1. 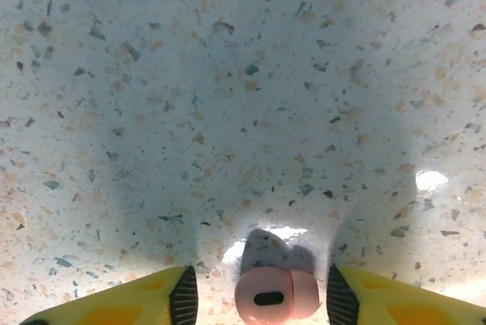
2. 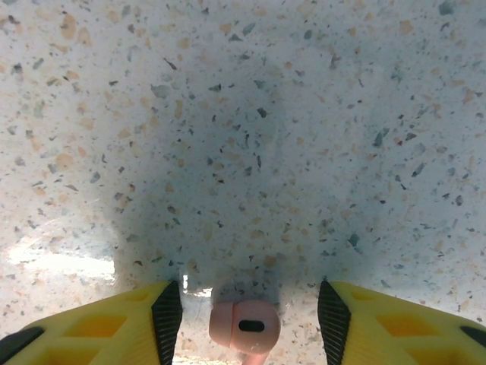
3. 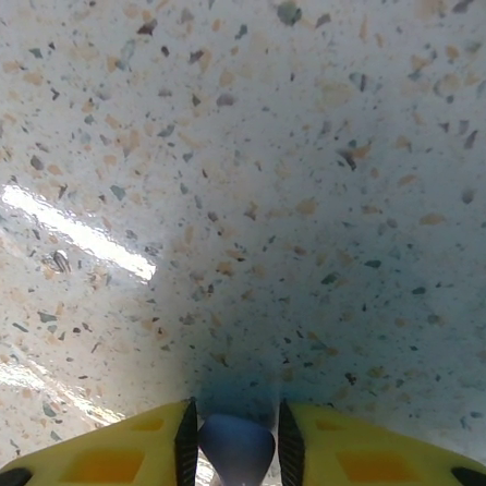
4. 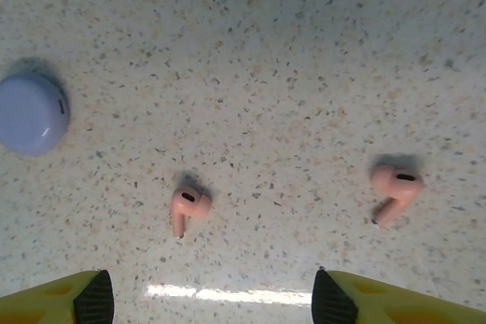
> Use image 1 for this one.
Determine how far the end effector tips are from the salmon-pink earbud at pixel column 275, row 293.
0.9 cm.
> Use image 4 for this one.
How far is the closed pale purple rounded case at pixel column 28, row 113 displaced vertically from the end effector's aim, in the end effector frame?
Up 0.1 cm.
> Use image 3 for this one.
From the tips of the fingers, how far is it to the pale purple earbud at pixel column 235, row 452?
0.7 cm.
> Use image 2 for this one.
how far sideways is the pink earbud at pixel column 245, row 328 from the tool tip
Left 0.1 cm.
